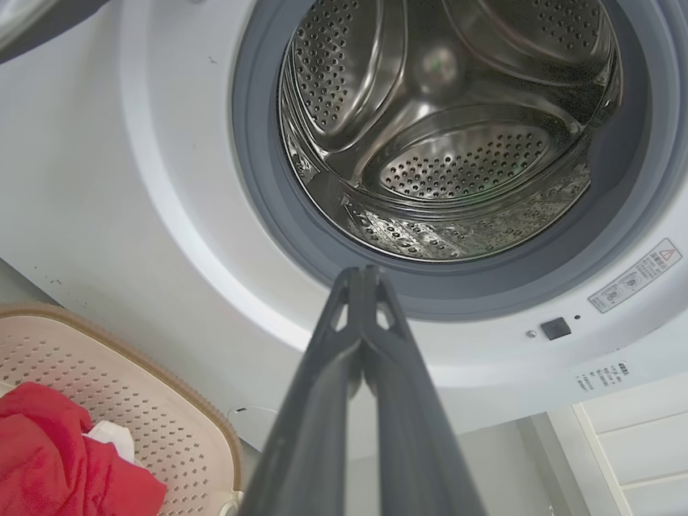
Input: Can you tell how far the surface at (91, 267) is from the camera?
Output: Approximately 438 millimeters.
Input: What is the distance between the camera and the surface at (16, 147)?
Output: Maybe 367 millimeters.
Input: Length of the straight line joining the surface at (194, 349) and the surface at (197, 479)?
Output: Estimated: 143 millimeters.
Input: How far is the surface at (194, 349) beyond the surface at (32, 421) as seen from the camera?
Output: The gap is 119 millimeters.
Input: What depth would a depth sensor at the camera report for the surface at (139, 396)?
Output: Somewhere near 434 millimeters.
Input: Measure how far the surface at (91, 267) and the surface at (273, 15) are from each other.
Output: Estimated: 323 millimeters.
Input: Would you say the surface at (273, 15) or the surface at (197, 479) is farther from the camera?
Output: The surface at (197, 479) sits farther back.
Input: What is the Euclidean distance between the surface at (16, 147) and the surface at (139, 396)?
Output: Approximately 265 millimeters.
